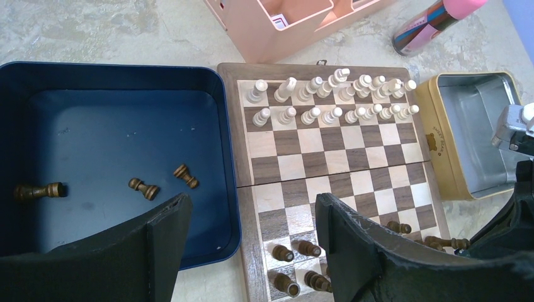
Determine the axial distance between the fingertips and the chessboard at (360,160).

5.6 in

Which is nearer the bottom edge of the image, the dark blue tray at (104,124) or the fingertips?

The fingertips

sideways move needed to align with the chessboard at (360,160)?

4.7 in right

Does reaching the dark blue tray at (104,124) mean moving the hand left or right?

Left

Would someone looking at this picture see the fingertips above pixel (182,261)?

Yes

